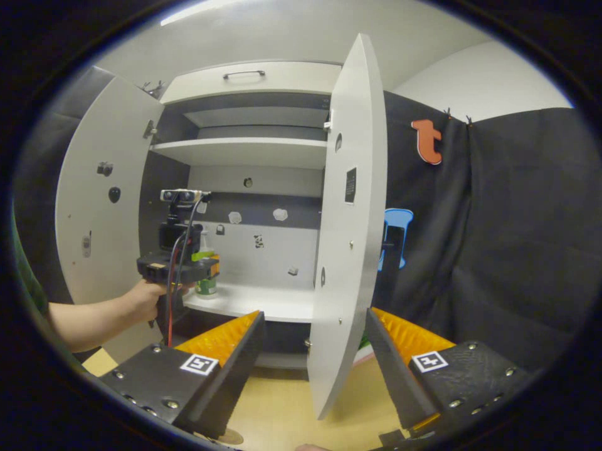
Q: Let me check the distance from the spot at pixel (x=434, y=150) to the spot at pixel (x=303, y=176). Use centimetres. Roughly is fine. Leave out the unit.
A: 68
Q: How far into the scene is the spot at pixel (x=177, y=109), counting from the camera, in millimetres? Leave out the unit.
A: 447
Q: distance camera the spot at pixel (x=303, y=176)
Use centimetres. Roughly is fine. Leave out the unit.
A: 72
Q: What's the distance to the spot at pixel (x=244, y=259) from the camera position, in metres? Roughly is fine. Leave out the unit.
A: 0.73
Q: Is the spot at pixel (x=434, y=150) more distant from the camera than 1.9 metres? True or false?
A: False
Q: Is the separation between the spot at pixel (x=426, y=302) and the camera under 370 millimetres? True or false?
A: False
